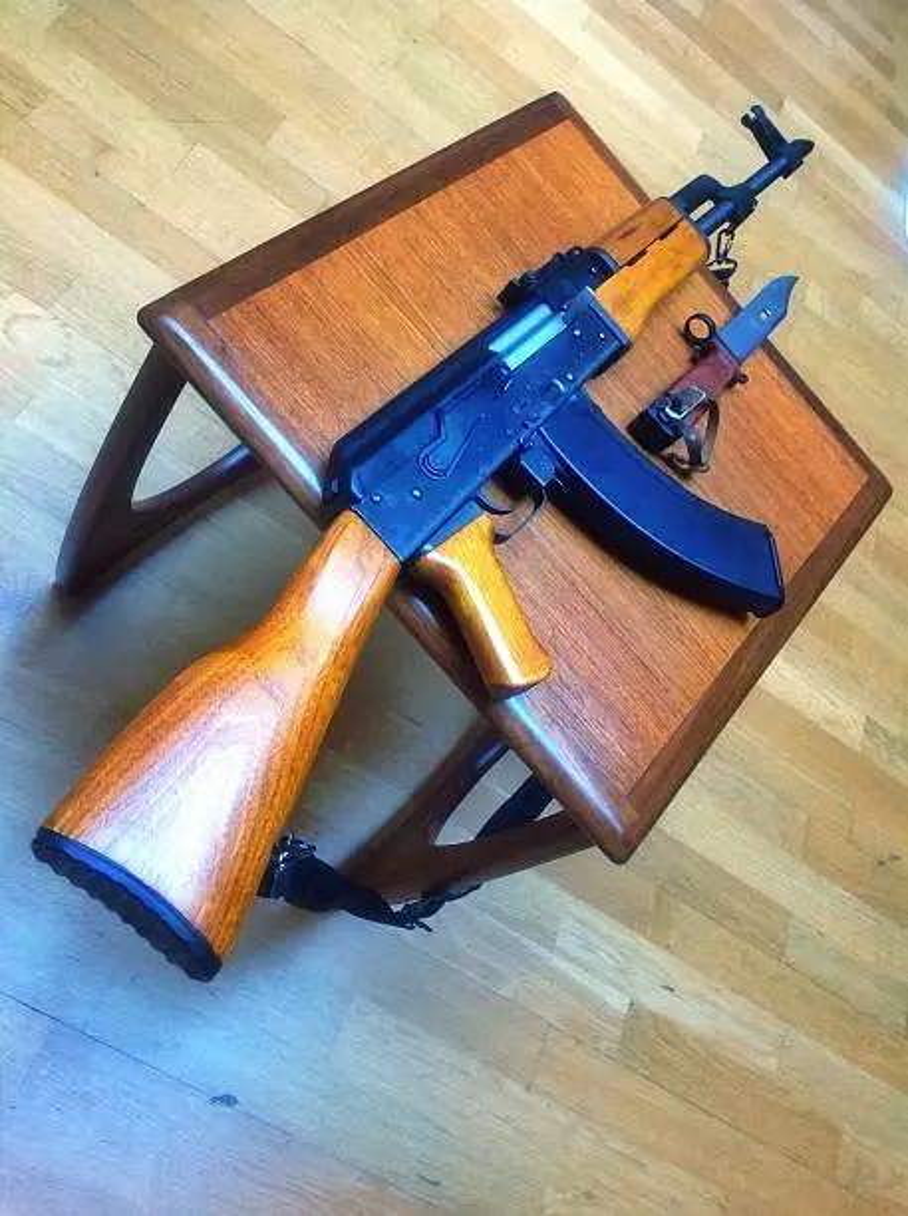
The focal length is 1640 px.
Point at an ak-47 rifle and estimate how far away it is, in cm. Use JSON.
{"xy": [440, 529], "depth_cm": 111.6}
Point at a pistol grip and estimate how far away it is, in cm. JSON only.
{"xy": [485, 608], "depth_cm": 110.8}
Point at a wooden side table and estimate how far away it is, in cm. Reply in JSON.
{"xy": [571, 591], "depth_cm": 122.4}
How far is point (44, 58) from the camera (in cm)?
173.5
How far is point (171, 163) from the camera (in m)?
1.761
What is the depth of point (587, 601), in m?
1.228
